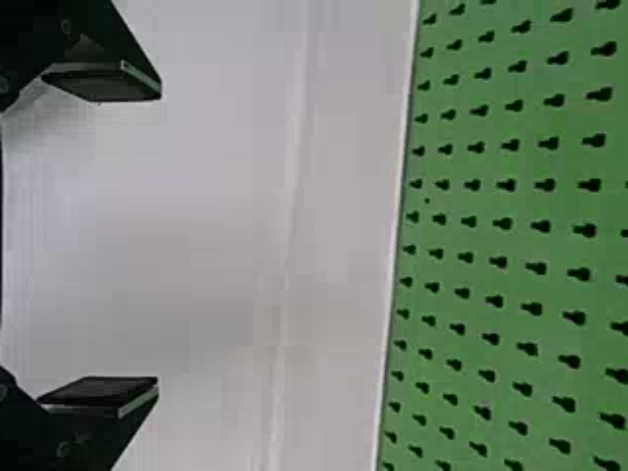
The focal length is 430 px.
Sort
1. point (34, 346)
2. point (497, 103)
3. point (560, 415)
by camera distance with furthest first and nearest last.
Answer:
point (497, 103) → point (560, 415) → point (34, 346)

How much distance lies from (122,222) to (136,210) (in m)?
0.017

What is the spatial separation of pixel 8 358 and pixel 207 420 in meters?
0.209

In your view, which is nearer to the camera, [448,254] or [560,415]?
[560,415]

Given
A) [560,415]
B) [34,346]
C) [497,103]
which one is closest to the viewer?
[34,346]

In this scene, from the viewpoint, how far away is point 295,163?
1.768ft

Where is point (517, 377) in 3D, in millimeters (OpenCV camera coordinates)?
(252, 177, 501)

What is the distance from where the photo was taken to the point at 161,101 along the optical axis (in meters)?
0.437

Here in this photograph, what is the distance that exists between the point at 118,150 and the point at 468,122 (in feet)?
1.416

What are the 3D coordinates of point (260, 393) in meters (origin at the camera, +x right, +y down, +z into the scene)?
(-0.067, 0.199, 0.540)

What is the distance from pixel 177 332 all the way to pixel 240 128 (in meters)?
0.234

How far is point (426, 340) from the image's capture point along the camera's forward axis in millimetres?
612

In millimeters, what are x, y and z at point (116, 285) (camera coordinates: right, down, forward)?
(-187, 48, 424)

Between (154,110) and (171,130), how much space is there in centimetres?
2.4

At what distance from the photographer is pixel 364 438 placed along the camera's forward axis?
2.183 feet

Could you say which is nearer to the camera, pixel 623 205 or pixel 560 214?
pixel 623 205

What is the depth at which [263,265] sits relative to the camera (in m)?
0.526

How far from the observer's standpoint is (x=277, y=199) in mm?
529

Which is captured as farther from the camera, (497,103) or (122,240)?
(497,103)

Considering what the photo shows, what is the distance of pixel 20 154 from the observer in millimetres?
374

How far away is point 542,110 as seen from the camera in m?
0.488

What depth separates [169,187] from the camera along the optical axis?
1.471ft

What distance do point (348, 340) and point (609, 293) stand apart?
1.140ft
